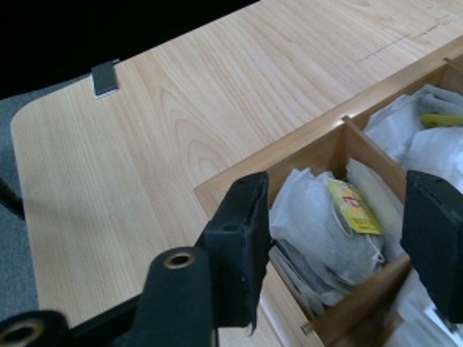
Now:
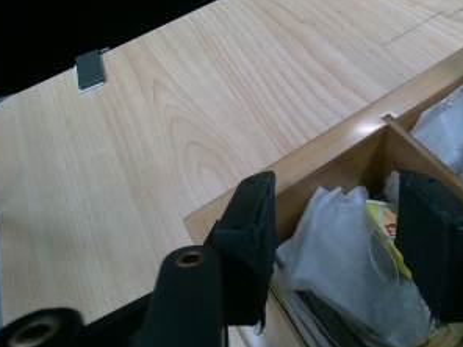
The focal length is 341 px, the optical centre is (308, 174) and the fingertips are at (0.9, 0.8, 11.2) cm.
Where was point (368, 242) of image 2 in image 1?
[329, 208]
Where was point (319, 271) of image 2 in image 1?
[291, 224]
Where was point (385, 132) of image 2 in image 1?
[343, 128]
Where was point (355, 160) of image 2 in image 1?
[322, 149]
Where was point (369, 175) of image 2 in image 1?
[335, 163]
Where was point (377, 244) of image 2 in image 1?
[336, 210]
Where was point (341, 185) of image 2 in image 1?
[310, 167]
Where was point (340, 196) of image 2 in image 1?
[309, 174]
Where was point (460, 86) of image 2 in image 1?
[400, 96]
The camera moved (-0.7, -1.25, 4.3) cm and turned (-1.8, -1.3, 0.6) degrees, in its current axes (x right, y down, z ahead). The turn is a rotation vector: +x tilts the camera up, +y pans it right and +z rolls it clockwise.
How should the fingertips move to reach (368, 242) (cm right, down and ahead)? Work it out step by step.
Match in image 1: (329, 208)
Lens distortion: small
With the camera's turn undone = (329, 208) rotated by (1.8, 1.3, -0.6) degrees = (337, 197)
Parallax in y = 197 - 242 = -45 px
Pixels from centre = 197 - 174 = 23 px
Depth = (focal length × move down - pixels from centre × move ahead) / parallax = (341 × (-1.25) - 23 × 4.3) / (-45) = (-426.25 - 98.9) / (-45) = -525.15 / (-45) = 11.7 cm
Right of the camera = (x - centre x) × depth / focal length = (368 - 308) × 11.7 / 341 = 2.1 cm
Down from the camera = (y - centre y) × depth / focal length = (242 - 174) × 11.7 / 341 = 2.3 cm
From the fingertips = (right, down, depth) - fingertips = (2.1, 2.3, 11.7) - (0.9, 0.8, 11.2) = (1.2, 1.5, 0.5) cm
Between the fingers? maybe
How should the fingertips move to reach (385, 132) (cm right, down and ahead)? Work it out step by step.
Match in image 1: (343, 128)
Lens distortion: small
With the camera's turn undone = (343, 128) rotated by (1.8, 1.3, -0.6) degrees = (350, 117)
Parallax in x = 350 - 385 = -35 px
Pixels from centre = 350 - 308 = 42 px
Depth = (focal length × move right - pixels from centre × move ahead) / parallax = (341 × (-0.7) - 42 × 4.3) / (-35) = (-238.7 - 180.6) / (-35) = -419.3 / (-35) = 12.0 cm
Right of the camera = (x - centre x) × depth / focal length = (385 - 308) × 12.0 / 341 = 2.7 cm
Down from the camera = (y - centre y) × depth / focal length = (132 - 174) × 12.0 / 341 = -1.5 cm
From the fingertips = (right, down, depth) - fingertips = (2.7, -1.5, 12.0) - (0.9, 0.8, 11.2) = (1.8, -2.3, 0.8) cm
Between the fingers? no
